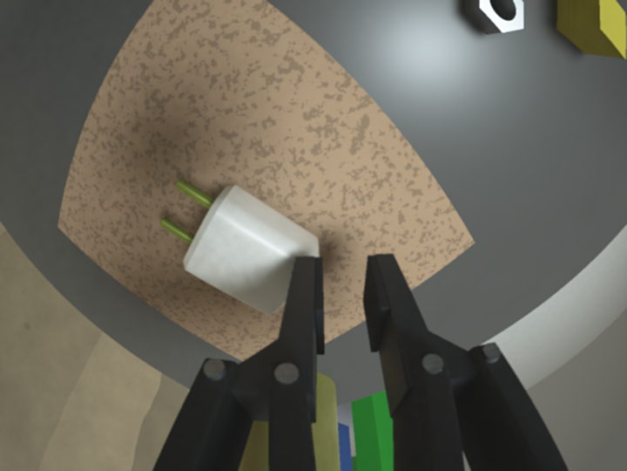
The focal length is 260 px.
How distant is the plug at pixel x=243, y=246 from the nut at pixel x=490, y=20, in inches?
approximately 5 in

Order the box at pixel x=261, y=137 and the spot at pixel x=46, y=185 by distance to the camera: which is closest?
the box at pixel x=261, y=137

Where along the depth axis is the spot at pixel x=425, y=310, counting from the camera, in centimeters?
approximately 17 cm

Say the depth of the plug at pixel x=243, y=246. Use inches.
approximately 3 in

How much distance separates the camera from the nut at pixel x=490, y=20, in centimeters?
approximately 7 cm

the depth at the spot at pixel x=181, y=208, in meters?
approximately 0.10 m

